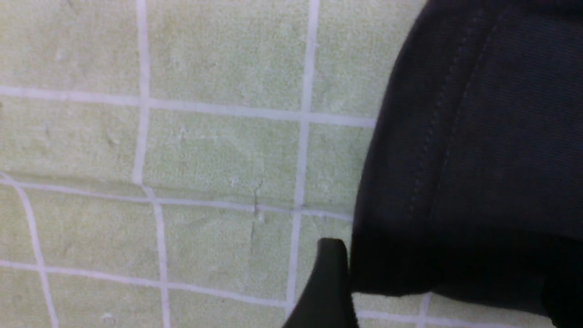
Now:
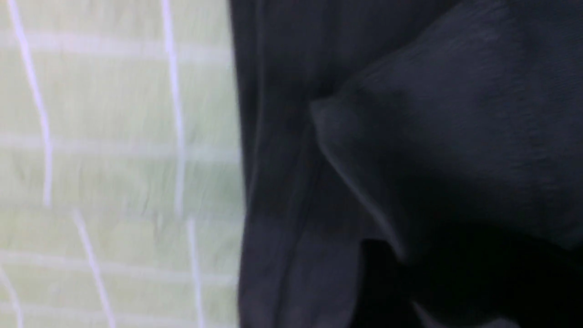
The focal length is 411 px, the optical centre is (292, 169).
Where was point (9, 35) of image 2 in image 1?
out of view
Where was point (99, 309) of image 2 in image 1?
out of view
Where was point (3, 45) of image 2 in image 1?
out of view
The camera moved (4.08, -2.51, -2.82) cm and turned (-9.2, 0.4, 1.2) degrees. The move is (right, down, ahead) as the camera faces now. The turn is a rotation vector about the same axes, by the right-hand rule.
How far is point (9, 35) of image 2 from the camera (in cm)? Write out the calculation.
Match in image 1: out of view, so can't triangulate
Estimated depth ≈ 12.8 cm
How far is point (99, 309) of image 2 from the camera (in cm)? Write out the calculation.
Match in image 1: out of view, so can't triangulate
Estimated depth ≈ 20.8 cm
